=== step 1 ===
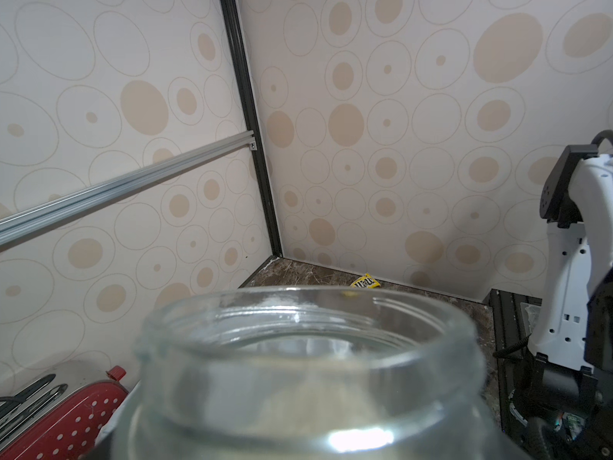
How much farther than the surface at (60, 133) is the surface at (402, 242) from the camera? about 31.9 cm
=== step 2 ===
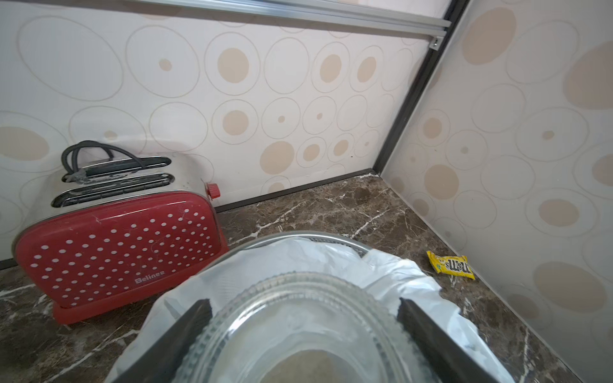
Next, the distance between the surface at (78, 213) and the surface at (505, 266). about 88.9 cm
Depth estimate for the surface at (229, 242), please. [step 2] about 50.9 cm
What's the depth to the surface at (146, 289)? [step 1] about 63.6 cm
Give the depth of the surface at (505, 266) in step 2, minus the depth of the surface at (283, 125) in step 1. -25.9 cm
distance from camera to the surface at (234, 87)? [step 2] about 43.3 cm
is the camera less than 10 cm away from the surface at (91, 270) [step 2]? no
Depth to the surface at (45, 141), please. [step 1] about 44.8 cm
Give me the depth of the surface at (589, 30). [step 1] about 44.1 cm
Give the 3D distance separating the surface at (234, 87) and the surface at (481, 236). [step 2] about 72.8 cm
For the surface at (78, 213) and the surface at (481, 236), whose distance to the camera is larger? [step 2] the surface at (481, 236)
